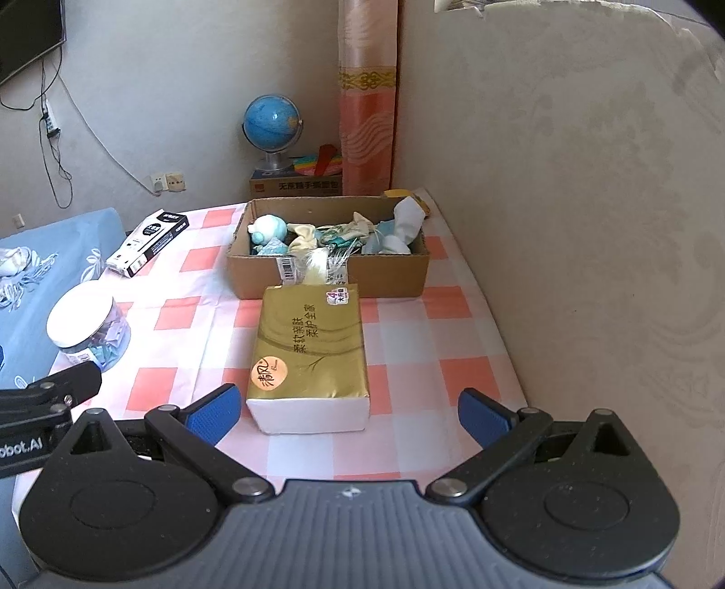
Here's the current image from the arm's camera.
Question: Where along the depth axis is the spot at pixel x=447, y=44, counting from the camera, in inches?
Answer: Approx. 16.3 inches

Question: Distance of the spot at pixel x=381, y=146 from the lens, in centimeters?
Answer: Approx. 88.7 centimeters

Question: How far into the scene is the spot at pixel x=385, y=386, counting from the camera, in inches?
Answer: Approx. 12.5 inches

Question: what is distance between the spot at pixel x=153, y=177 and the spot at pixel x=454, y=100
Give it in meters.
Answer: Approx. 1.349 meters

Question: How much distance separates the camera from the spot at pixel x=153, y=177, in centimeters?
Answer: Approx. 124.3 centimeters

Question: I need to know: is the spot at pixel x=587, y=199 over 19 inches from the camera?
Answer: No

